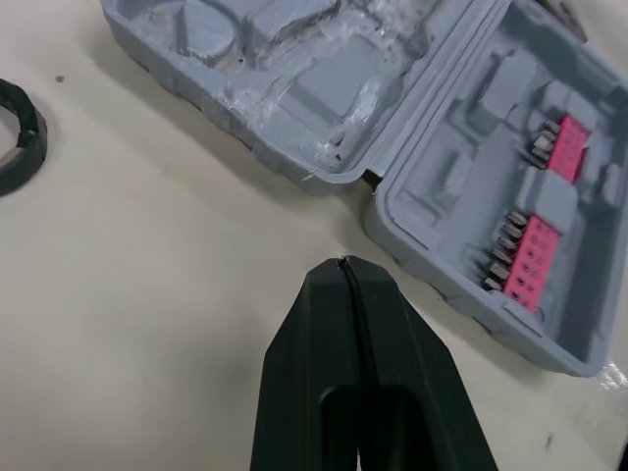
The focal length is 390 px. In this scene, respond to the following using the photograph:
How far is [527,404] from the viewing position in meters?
0.162

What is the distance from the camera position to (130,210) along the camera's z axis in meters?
0.144

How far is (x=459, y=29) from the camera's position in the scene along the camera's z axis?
0.200 m

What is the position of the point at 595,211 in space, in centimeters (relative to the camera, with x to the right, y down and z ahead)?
(14.7, -1.4, 19.7)

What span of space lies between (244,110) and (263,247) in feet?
0.188

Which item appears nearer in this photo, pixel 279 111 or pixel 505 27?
pixel 279 111

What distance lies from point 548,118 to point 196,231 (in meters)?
0.207

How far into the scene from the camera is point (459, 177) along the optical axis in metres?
0.183

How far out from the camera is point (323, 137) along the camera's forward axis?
16.3cm

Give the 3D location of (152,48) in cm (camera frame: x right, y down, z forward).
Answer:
(-6.0, -7.1, 14.2)

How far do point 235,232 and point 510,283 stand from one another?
117mm

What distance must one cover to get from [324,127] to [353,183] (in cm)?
2.8

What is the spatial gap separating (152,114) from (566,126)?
21.3 cm

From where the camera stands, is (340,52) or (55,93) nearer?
(55,93)

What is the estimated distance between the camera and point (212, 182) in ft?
0.510

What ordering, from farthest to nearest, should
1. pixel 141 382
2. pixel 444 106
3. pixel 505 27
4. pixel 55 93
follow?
pixel 505 27, pixel 444 106, pixel 55 93, pixel 141 382

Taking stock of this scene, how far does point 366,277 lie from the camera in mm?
78

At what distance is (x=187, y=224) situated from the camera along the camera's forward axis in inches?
5.79

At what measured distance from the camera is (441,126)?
18.8 centimetres

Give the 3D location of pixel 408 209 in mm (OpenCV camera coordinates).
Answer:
(42, -13, 169)

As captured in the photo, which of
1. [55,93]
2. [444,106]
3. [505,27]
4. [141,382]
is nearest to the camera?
[141,382]

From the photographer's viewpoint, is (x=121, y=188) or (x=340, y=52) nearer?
(x=121, y=188)

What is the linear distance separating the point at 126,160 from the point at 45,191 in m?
0.030
